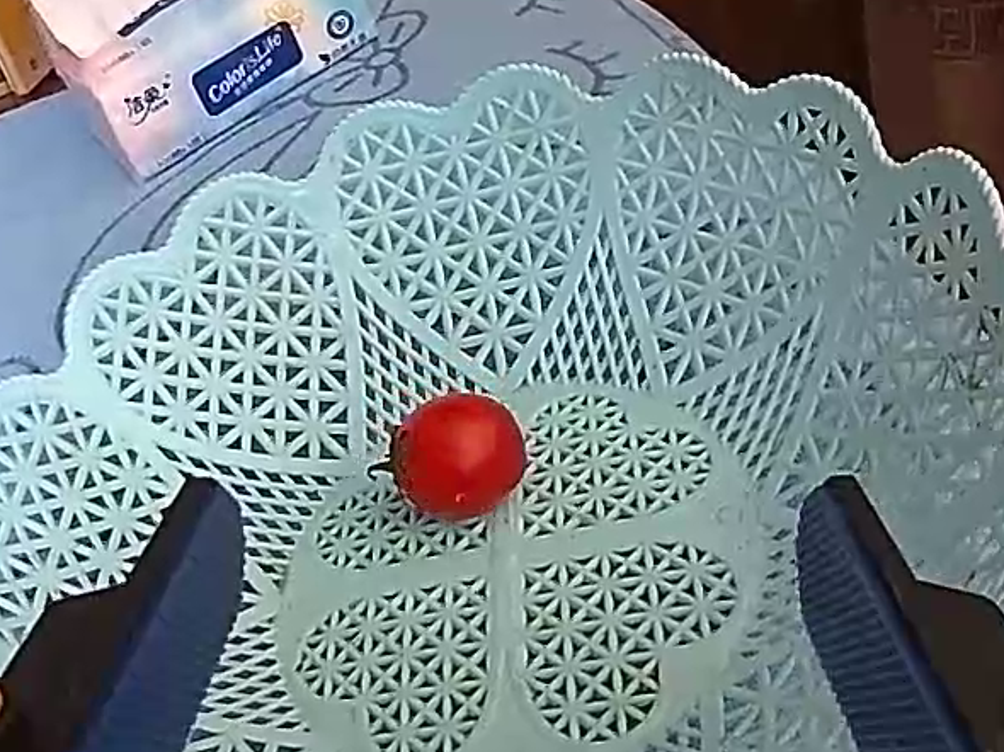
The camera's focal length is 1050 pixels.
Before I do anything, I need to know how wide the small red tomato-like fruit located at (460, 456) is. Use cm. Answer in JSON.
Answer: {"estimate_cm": 2.8}
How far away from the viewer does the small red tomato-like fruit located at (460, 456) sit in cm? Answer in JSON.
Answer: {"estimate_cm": 21.4}
